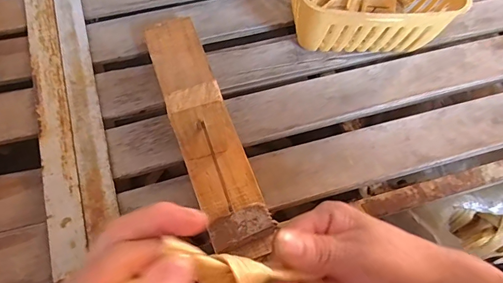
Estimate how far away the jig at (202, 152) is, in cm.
35.7
